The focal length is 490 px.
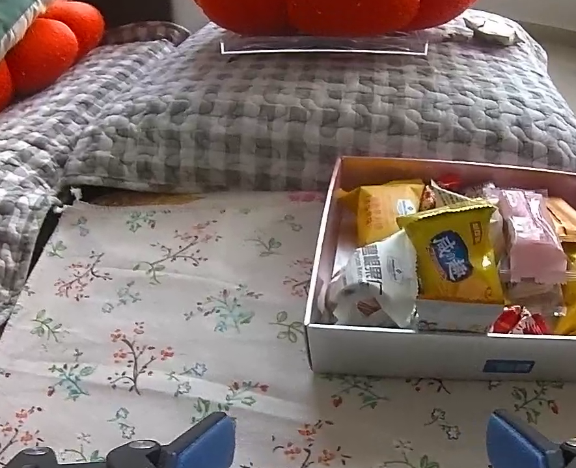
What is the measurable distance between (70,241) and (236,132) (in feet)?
0.606

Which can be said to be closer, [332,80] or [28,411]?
[28,411]

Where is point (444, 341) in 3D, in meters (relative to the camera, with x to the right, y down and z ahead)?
(0.088, 0.060, 0.261)

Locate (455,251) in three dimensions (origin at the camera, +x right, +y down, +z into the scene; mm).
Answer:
(102, 9, 284)

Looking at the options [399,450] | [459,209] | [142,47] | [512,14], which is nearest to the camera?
[399,450]

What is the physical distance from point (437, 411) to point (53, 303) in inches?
12.08

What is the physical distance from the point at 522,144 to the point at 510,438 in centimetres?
37.3

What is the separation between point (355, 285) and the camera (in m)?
0.284

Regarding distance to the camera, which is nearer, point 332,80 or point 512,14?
point 332,80

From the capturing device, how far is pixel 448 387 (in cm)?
28.2

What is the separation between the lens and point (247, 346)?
0.324m

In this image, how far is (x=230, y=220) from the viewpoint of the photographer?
1.405 feet

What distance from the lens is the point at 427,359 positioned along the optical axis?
0.274 m

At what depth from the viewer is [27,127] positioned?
493 mm

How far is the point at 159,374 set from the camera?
1.016ft

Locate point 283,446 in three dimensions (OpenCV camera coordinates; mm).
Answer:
(-5, 122, 263)

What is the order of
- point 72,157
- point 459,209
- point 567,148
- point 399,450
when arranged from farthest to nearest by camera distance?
point 72,157
point 567,148
point 459,209
point 399,450

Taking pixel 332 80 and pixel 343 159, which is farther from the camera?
pixel 332 80

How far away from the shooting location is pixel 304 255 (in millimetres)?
390

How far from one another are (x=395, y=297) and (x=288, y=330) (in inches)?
3.48

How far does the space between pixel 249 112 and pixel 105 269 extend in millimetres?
196

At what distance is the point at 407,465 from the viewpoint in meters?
0.245

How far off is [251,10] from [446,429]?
459 millimetres
